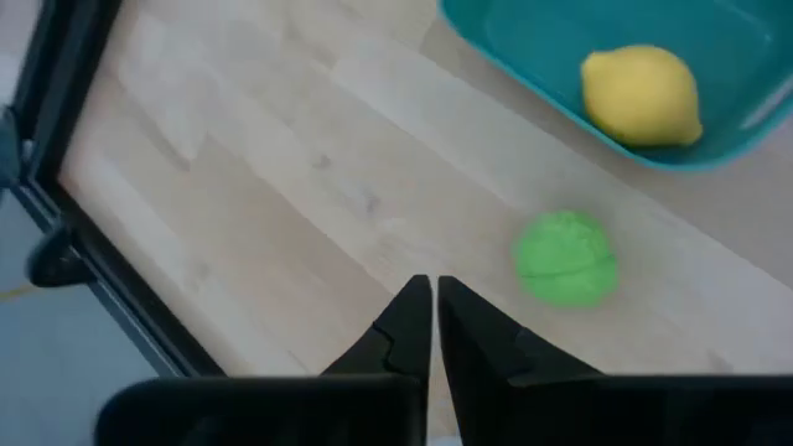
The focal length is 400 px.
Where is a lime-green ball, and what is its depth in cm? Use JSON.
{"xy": [565, 264], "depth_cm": 19.2}
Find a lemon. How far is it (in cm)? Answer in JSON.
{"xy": [639, 84], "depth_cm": 17.4}
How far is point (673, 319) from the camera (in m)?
0.210
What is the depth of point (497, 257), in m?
0.243
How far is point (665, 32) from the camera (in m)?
0.201
